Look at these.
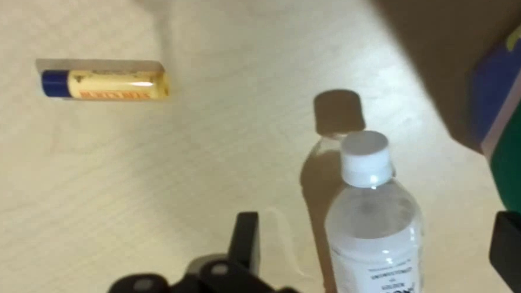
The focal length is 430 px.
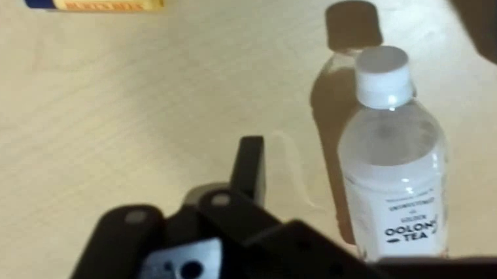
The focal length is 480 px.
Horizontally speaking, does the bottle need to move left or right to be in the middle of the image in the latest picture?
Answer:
Left
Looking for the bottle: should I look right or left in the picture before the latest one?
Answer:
Right
